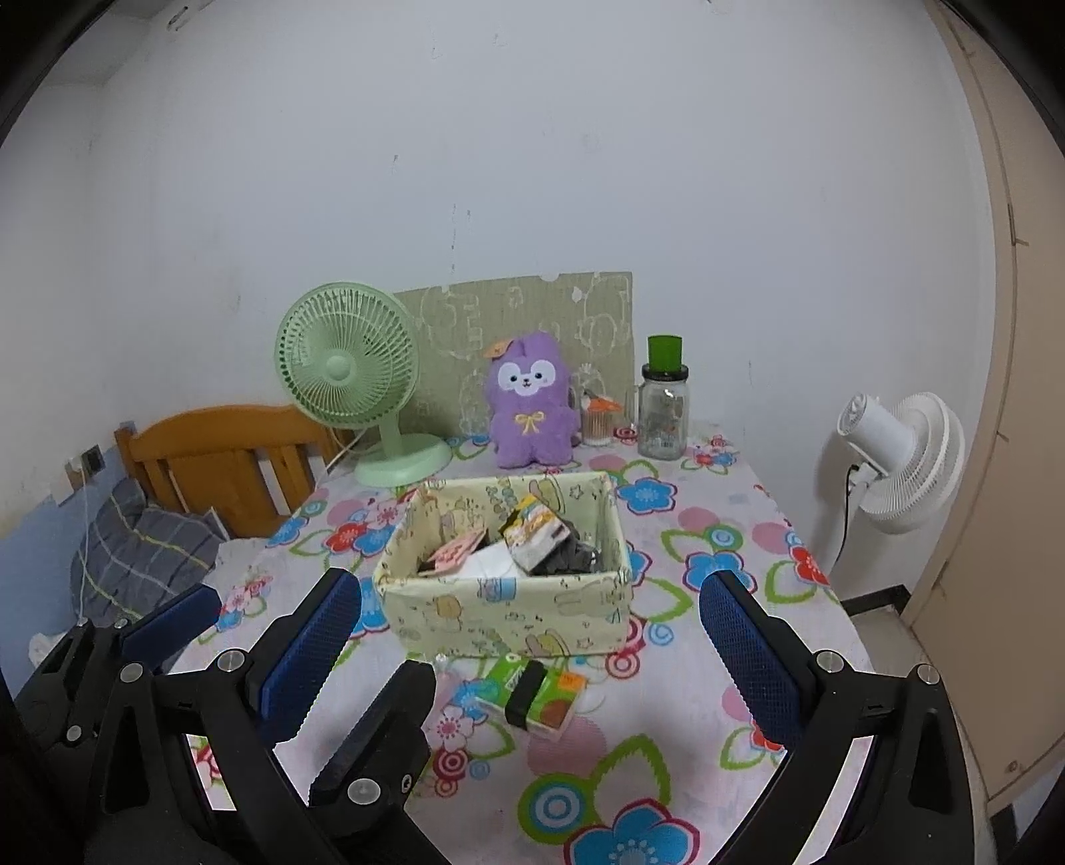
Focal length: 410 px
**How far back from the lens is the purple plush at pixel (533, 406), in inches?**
About 24.2 inches.

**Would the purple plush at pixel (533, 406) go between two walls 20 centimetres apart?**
Yes.

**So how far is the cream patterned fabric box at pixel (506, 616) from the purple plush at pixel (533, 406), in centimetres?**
About 37.8 centimetres.

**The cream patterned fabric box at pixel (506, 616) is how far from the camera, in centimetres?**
About 29.2 centimetres.

